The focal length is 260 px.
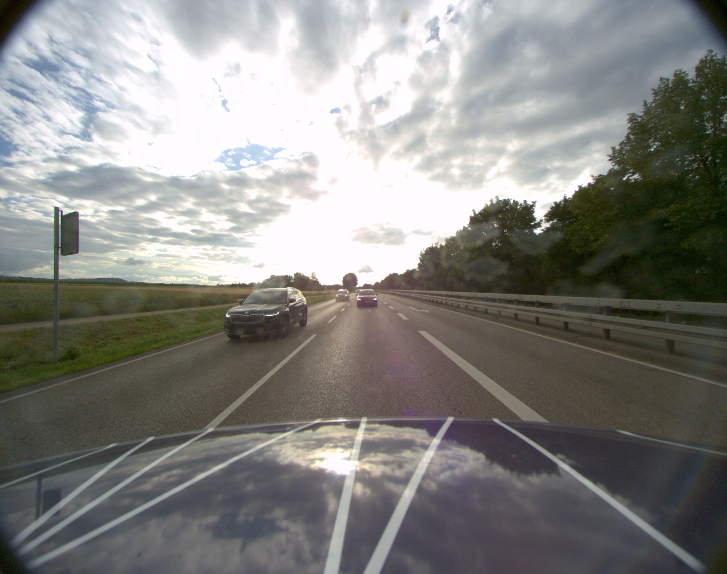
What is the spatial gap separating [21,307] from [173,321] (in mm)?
5712

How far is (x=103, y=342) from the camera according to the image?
908 centimetres

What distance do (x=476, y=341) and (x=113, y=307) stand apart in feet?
63.4

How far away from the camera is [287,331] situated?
8.63m

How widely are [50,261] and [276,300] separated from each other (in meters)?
6.21

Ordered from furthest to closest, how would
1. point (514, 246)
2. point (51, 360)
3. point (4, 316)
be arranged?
point (514, 246) > point (4, 316) > point (51, 360)

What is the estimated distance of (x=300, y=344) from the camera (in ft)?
25.6

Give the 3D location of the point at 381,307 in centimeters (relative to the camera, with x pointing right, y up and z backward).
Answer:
(137, -144, -2156)

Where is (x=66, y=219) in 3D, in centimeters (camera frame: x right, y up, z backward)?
(-713, 168, -610)

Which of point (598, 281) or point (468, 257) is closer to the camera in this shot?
point (598, 281)

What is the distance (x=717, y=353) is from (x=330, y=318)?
12.7m

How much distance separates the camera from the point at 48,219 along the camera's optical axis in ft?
19.9

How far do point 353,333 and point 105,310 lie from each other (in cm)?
1445

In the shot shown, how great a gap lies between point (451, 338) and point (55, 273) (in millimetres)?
10724

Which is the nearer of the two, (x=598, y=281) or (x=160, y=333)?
(x=160, y=333)

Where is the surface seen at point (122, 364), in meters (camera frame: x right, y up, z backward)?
(-5.89, -1.82, -6.20)

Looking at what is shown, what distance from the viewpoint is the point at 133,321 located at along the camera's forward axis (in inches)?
453

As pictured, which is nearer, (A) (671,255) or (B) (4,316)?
(B) (4,316)

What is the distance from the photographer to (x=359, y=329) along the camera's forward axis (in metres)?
10.2

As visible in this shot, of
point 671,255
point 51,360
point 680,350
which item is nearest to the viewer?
point 680,350

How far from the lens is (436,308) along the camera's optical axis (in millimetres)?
19151

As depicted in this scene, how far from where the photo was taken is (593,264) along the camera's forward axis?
19.1 metres

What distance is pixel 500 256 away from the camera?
31703mm
